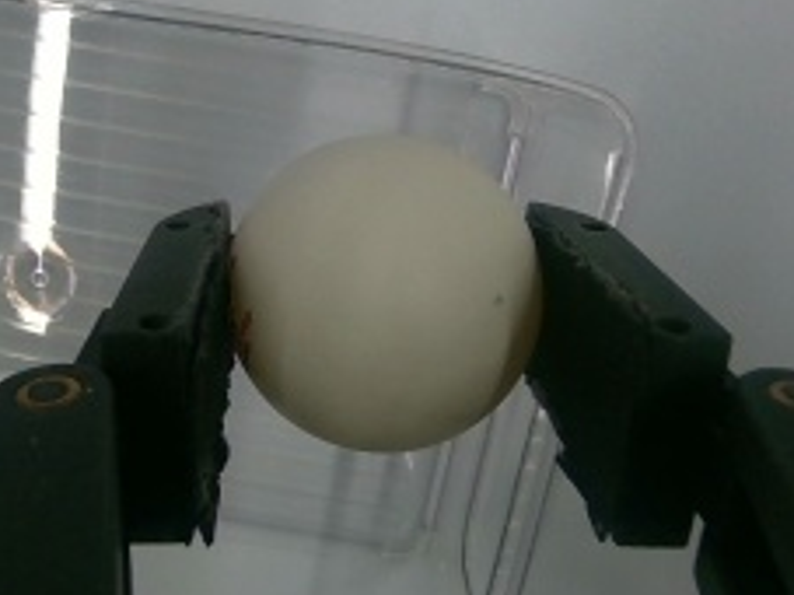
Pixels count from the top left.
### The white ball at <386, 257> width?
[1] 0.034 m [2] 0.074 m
[1]

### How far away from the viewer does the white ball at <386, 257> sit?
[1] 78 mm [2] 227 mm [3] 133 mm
[1]

